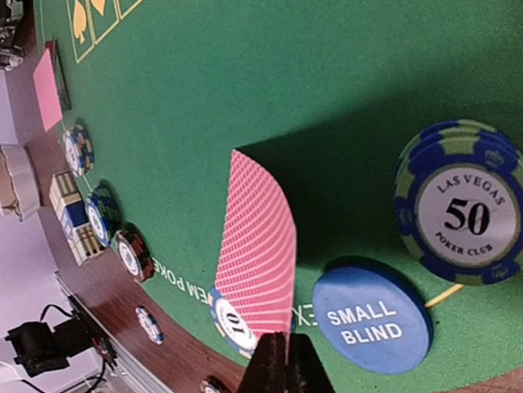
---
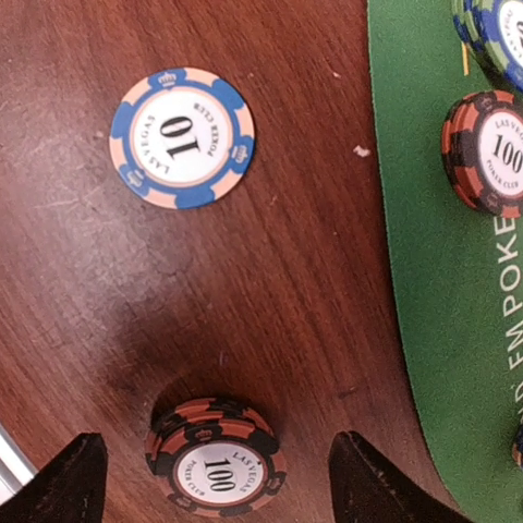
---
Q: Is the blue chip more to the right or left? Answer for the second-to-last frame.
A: right
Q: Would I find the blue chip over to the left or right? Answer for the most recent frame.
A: left
